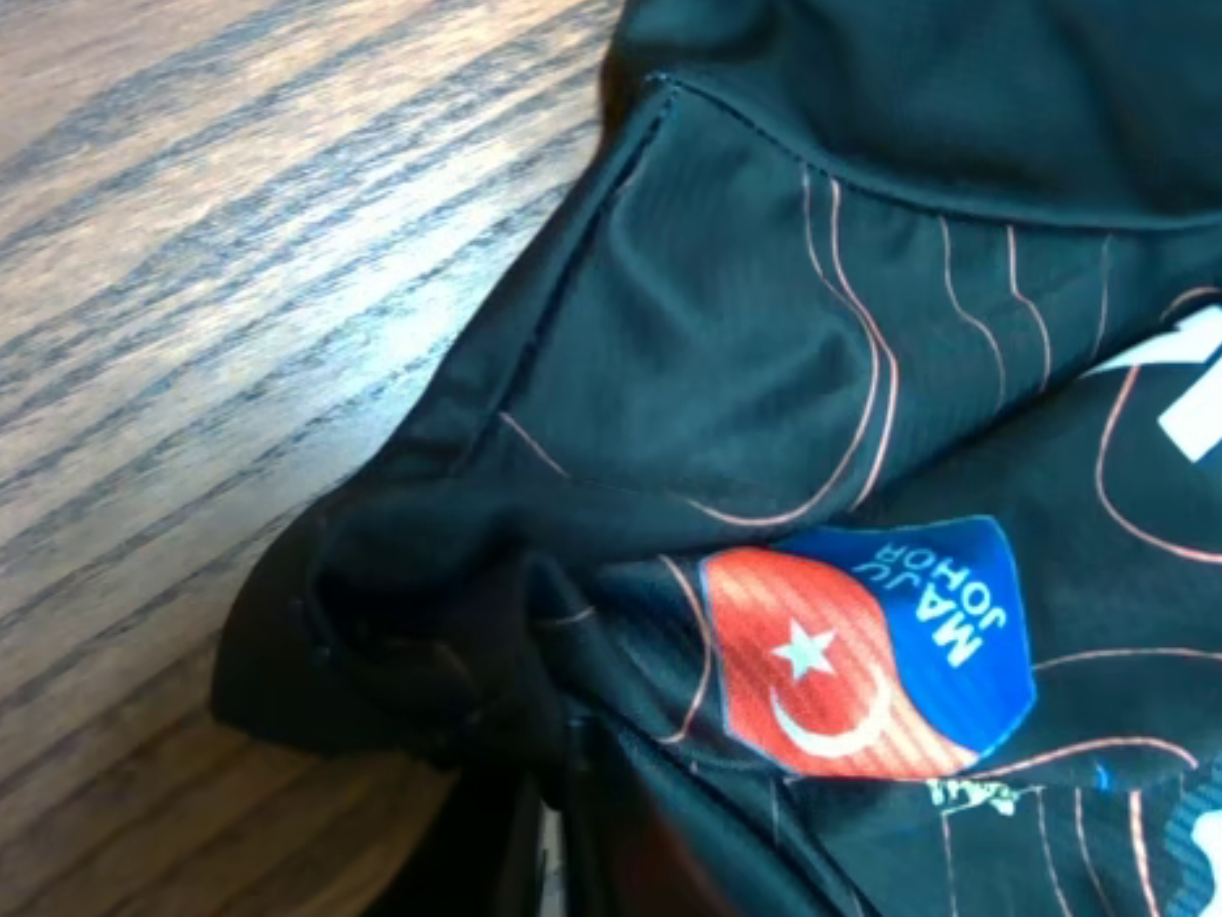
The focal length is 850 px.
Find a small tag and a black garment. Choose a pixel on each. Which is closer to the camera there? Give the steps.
Small tag: pixel (865, 617), depth ≈ 9.5 cm
Black garment: pixel (936, 176), depth ≈ 11.9 cm
Depths: 9.5 < 11.9
Closer to the camera: small tag
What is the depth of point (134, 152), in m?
0.109
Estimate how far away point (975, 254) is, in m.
0.118
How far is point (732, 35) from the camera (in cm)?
12.2
